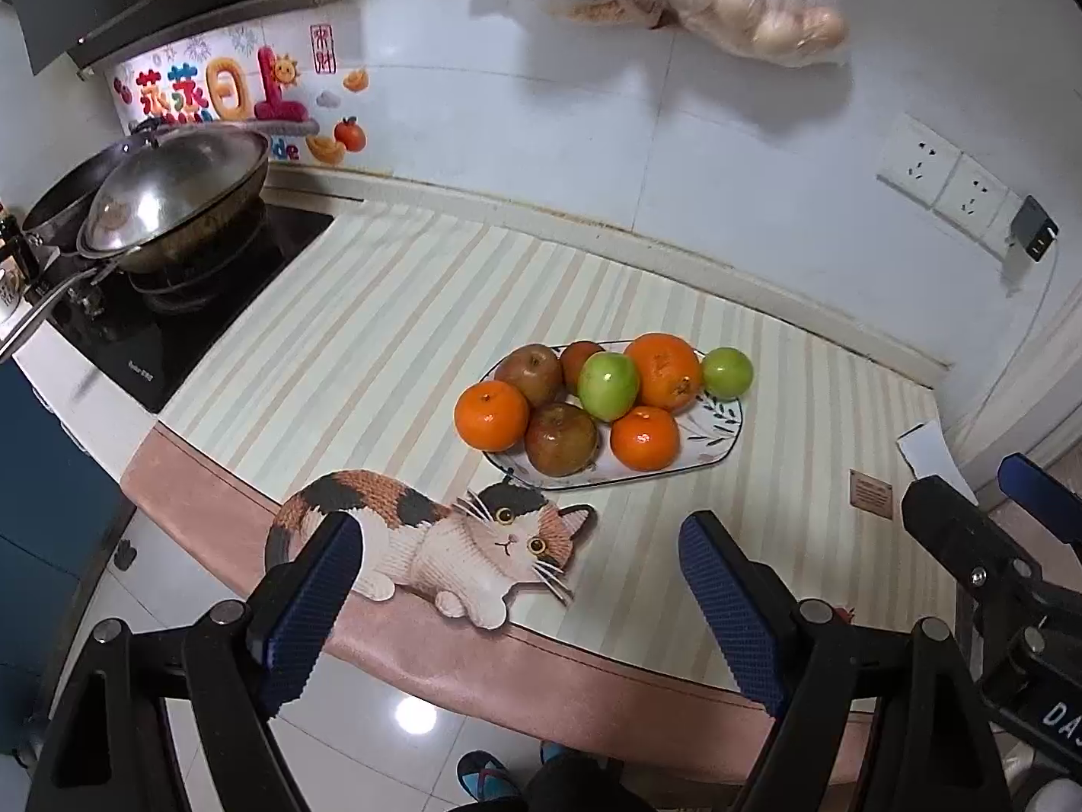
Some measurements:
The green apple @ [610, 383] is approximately 5.4 centimeters in width.
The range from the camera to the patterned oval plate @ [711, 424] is 45.8 centimeters.
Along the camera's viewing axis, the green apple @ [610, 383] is 38.9 centimeters out.
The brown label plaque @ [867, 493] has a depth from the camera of 42.4 centimeters.
